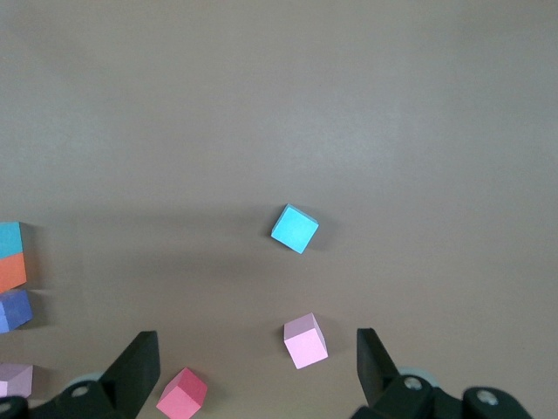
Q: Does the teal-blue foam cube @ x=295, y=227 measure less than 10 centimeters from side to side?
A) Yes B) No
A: A) Yes
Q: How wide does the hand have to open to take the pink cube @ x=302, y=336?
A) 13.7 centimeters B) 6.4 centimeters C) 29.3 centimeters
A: B) 6.4 centimeters
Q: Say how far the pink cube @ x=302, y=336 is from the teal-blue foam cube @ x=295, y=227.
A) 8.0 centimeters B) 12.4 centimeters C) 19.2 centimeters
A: C) 19.2 centimeters
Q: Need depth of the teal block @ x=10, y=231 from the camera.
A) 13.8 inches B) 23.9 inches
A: B) 23.9 inches
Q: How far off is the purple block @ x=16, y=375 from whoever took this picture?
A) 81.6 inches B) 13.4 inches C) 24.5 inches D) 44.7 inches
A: C) 24.5 inches
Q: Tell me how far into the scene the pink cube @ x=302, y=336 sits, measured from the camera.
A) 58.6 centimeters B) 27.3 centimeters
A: A) 58.6 centimeters
